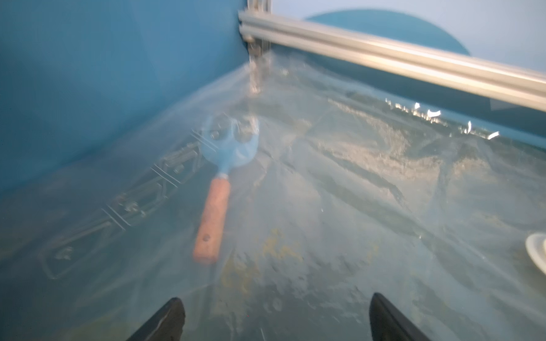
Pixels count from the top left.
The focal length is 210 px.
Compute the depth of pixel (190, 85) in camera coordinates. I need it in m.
0.332 metres, roughly.

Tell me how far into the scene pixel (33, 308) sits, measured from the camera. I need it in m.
Maybe 0.148 metres.

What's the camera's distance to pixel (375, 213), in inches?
It's about 8.2 inches away.

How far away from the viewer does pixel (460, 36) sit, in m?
It's about 0.291 metres away.

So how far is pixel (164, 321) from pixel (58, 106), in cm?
About 26.0 centimetres.

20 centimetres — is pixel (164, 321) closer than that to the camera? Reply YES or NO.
YES.

